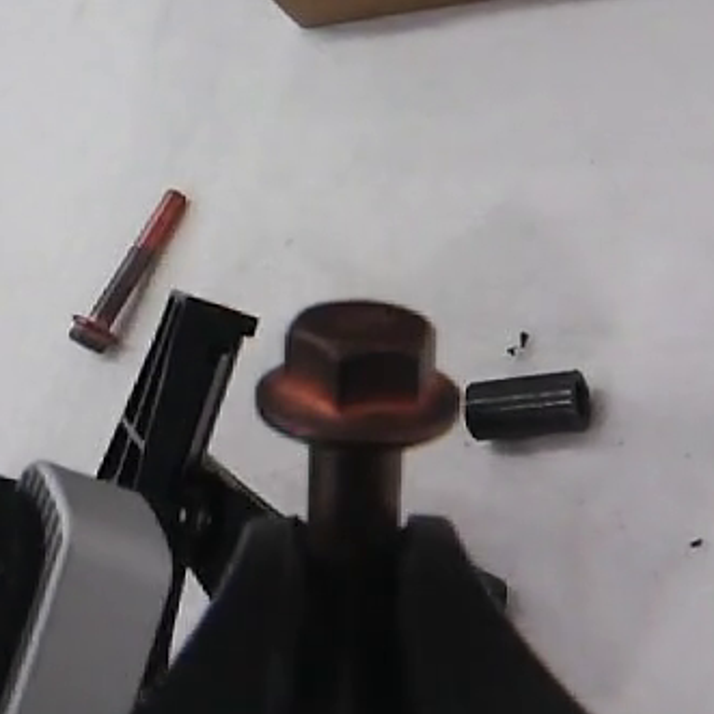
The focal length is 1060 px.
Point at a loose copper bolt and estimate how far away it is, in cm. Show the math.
Position in the image: (128, 270)
Edges: (87, 348), (167, 190)
Size in pixels = √((167 - 87)² + (348 - 190)²) = 177 px
Real size ≈ 7.0 cm
Distance = focal length · real size / size in pixels = 1060 · 7.0 / 177 = 41.9 cm
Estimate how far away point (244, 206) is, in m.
0.410
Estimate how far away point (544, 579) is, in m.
0.293
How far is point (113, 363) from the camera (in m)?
0.411
